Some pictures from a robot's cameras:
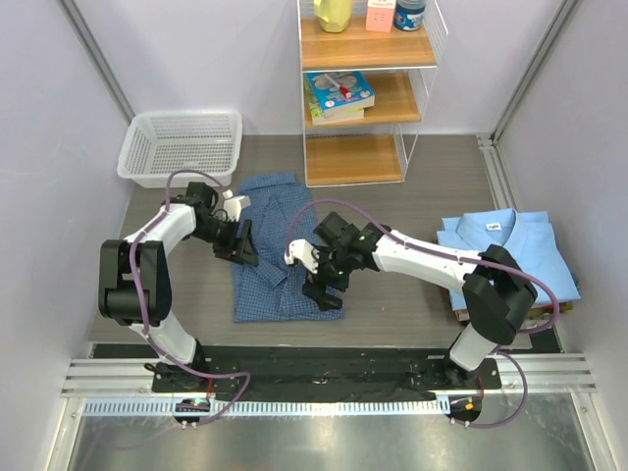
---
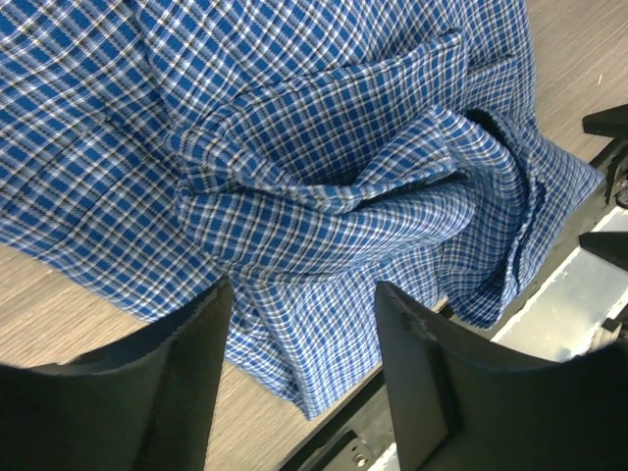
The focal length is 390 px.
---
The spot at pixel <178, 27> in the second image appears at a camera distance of 11.2 centimetres.
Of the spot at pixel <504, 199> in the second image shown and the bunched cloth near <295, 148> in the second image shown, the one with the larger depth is the spot at pixel <504, 199> in the second image shown.
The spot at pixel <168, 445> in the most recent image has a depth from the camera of 7.8 centimetres.
